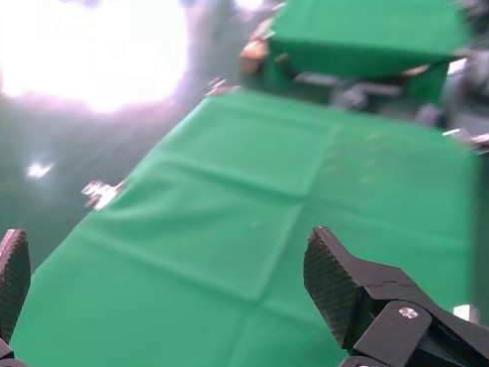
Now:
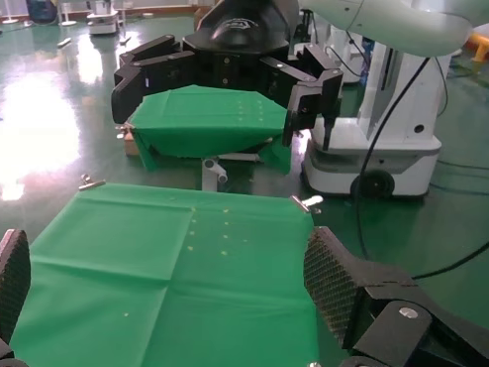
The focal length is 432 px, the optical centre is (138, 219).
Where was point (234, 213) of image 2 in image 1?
[380, 139]
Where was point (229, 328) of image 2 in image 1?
[368, 256]
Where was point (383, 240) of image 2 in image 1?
out of view
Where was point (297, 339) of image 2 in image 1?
[447, 280]
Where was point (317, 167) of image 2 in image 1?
[461, 109]
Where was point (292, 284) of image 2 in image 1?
[445, 223]
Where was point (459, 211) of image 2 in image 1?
out of view
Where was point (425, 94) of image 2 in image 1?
out of view
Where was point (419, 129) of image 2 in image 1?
out of view
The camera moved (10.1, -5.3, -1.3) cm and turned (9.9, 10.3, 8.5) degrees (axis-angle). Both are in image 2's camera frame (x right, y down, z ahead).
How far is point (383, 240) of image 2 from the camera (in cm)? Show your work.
Match in image 1: out of view, so can't triangulate
Depth by eye: about 203.4 cm
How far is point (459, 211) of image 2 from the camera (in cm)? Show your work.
Match in image 1: out of view, so can't triangulate
Depth by eye: about 222.4 cm
